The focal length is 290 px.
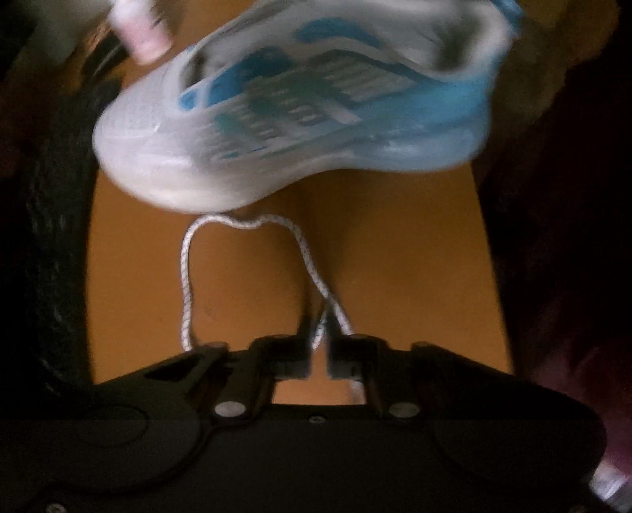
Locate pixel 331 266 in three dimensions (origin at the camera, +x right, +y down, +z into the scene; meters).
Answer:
(0.008, 0.006, 0.173)

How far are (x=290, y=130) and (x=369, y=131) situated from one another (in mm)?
35

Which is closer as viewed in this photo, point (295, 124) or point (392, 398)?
point (392, 398)

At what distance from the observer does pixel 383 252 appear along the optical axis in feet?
0.57

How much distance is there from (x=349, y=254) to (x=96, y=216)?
7.77 inches

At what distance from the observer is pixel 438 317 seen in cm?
16.5

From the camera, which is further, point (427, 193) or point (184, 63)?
point (427, 193)

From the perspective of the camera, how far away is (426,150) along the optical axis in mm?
139

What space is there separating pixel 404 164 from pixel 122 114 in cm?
17.6

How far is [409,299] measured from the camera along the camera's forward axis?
0.17 metres

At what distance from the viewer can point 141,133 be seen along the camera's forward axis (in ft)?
0.46

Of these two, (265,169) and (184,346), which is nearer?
(265,169)

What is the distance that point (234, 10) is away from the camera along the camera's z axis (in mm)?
228

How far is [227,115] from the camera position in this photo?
0.12 m

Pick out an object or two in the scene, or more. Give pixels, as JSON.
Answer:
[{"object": "white speckled cord lace", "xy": [305, 253]}]

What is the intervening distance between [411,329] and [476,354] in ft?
0.16

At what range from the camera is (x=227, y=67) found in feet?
0.35

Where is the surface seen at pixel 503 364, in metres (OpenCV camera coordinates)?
(0.123, 0.072, 0.157)
